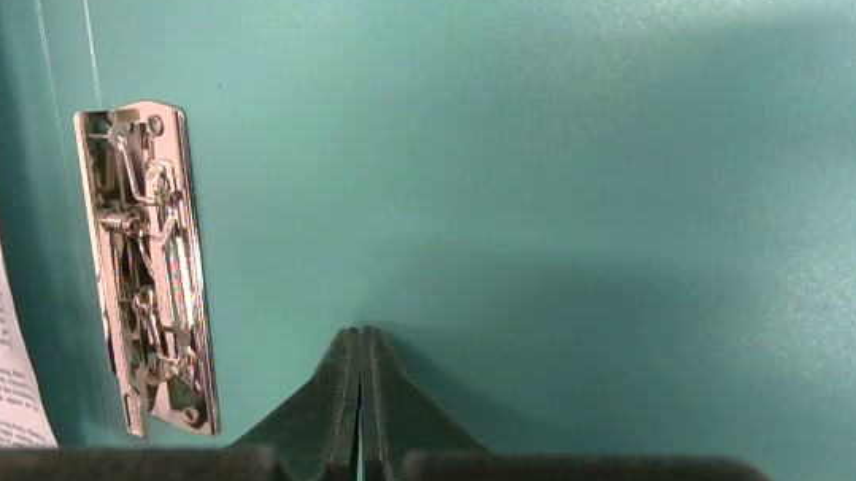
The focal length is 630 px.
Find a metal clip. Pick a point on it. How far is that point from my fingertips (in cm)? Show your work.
Where the fingertips would meet: at (363, 344), depth ~ 14.9 cm
Metal clip: at (134, 146), depth ~ 17.1 cm
Forward = object depth - fingertip depth = 17.1 - 14.9 = 2.2 cm
Right of the fingertips ~ -6.3 cm
Down from the fingertips ~ -5.1 cm
Straight-line distance = sqrt(forward**2 + right**2 + down**2) = sqrt(2.2**2 + (-6.3)**2 + (-5.1)**2) = 8.4 cm
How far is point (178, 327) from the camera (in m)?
0.180
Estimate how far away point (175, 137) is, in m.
0.163
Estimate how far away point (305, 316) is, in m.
0.159
